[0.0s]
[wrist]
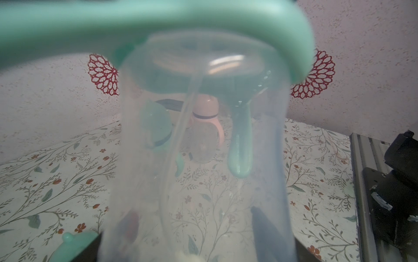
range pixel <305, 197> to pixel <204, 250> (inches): 9.4
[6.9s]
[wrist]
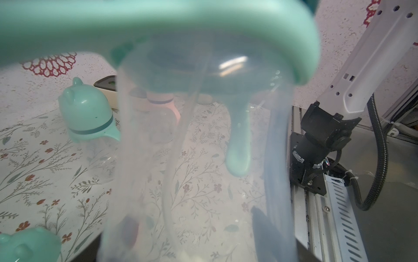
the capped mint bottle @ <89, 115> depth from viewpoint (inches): 8.3
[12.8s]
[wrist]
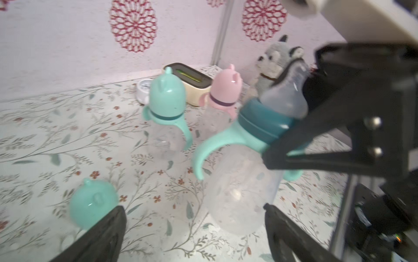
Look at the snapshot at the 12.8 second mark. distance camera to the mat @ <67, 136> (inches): 13.3
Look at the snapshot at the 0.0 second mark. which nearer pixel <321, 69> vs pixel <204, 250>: pixel <204, 250>
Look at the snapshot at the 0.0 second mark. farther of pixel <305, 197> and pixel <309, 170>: pixel <309, 170>
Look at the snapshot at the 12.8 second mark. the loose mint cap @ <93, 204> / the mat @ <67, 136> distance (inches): 8.4
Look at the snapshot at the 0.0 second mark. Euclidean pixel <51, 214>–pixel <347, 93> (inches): 33.9
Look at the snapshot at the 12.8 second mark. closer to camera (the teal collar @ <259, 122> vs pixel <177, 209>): teal collar @ <259, 122>
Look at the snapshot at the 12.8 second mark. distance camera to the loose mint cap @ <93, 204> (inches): 8.4
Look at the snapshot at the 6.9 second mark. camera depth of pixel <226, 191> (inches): 12.3
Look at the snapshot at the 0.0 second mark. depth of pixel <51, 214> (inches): 10.9
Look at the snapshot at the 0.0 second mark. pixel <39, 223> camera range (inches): 10.4
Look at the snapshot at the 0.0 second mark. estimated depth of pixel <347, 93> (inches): 19.5
